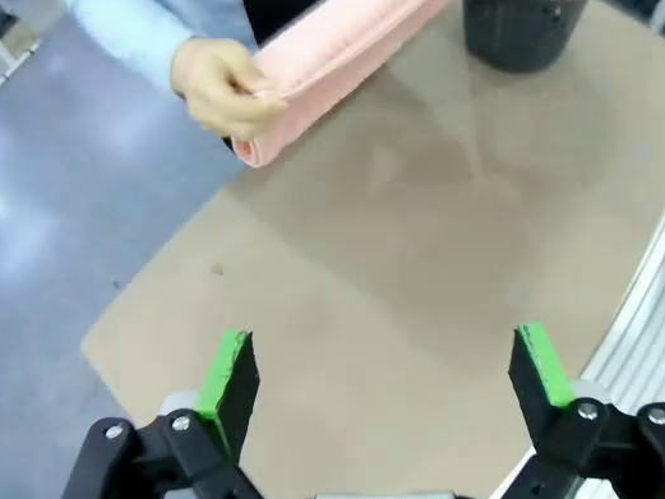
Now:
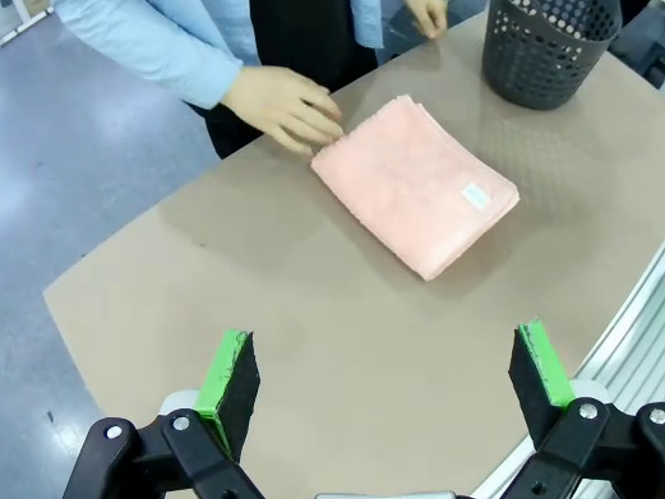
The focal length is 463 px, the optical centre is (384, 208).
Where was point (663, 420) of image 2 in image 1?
on the gripper
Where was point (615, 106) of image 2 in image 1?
[608, 53]
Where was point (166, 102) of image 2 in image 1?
[164, 116]
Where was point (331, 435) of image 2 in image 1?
[369, 438]
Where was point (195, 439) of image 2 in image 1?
on the gripper
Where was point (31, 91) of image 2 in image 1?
[29, 132]
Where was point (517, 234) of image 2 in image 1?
[524, 208]
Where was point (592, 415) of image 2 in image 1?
on the gripper
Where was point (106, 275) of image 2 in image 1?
[132, 319]
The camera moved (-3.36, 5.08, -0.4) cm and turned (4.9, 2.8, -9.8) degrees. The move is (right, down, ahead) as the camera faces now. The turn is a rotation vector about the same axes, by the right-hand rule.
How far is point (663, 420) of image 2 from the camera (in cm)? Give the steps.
Match in image 1: it moves with the camera, so can't triangulate
Estimated depth: about 8.6 cm
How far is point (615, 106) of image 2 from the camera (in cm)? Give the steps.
Match in image 1: (608, 53)
Lens distortion: too large to triangulate
Estimated depth: about 86.1 cm
